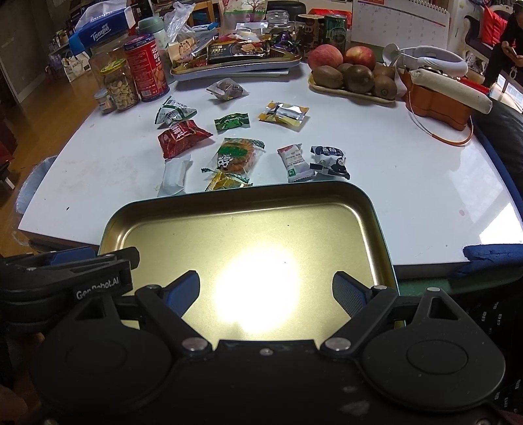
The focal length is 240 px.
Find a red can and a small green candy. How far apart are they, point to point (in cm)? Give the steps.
Red can: at (147, 68), depth ≈ 42.1 cm
Small green candy: at (232, 121), depth ≈ 38.6 cm
Difference in the image plane ≈ 26.6 cm
Depth difference = 42.1 - 38.6 = 3.5 cm
Straight-line distance = √(difference in the image plane² + depth difference²) = √(26.6² + 3.5²) = 26.8 cm
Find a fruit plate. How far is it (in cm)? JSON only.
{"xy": [348, 94], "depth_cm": 44.5}
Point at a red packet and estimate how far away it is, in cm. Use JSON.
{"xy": [181, 137], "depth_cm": 34.5}
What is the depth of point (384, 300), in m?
0.077
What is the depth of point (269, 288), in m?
0.238
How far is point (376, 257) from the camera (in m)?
0.237
